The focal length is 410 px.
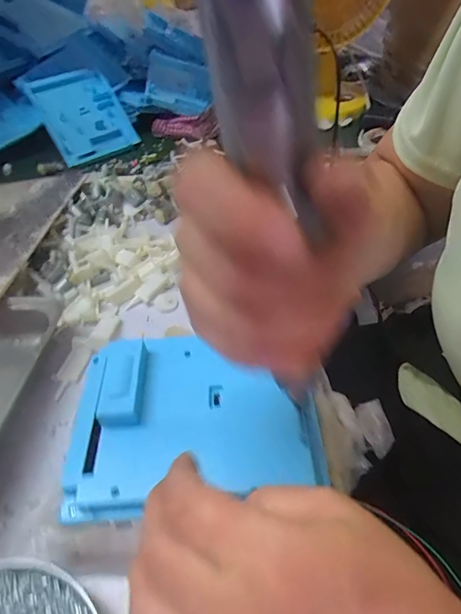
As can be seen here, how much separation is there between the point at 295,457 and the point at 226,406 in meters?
0.058

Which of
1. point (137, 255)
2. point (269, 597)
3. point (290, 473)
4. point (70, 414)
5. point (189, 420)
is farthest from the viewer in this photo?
point (137, 255)

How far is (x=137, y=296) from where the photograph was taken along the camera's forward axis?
433mm

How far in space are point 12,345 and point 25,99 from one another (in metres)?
0.510

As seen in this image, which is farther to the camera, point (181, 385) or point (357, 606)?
point (181, 385)

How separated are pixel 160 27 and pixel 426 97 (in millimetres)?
861

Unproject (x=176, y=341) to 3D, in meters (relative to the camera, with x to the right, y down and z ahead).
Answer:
(-0.041, 0.026, 0.308)

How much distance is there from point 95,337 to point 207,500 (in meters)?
0.265

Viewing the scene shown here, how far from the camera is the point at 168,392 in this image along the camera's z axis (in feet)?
0.917

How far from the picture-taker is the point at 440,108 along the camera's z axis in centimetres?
26.4

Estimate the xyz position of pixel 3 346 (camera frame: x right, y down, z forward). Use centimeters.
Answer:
(-22.1, 3.9, 39.6)

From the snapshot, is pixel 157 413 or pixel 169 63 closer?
pixel 157 413

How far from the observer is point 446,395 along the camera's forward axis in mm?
343

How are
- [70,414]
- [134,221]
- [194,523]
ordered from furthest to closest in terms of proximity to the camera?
[134,221]
[70,414]
[194,523]

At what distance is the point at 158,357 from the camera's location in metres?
0.299

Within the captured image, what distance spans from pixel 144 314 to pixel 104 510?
218mm

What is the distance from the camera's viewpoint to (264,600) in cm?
13.7

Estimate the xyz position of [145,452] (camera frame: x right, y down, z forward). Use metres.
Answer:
(-0.052, 0.089, 0.250)

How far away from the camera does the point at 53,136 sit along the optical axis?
68.8 centimetres

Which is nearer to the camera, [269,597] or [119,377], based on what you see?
[269,597]

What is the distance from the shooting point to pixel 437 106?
0.265 metres

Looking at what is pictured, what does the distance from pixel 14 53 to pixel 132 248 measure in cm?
47.4

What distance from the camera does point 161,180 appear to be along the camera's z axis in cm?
55.9
